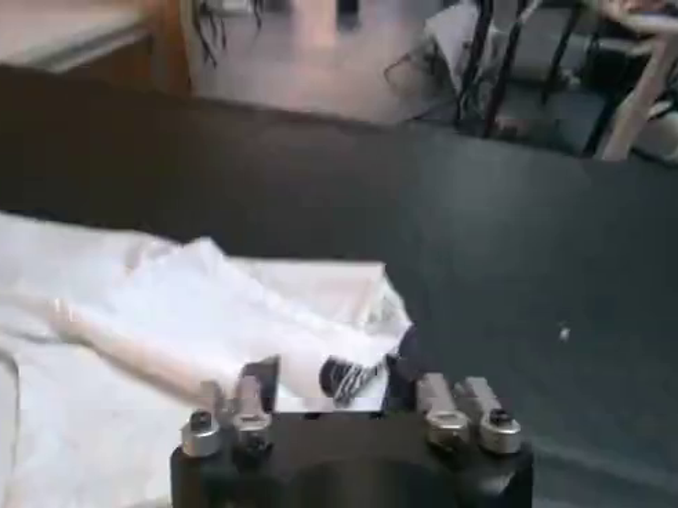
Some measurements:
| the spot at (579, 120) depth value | 293.5 cm |
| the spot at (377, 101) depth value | 294.3 cm |
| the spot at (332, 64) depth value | 351.5 cm |
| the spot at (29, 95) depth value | 62.5 cm |
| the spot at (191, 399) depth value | 25.1 cm |
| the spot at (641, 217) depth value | 47.6 cm |
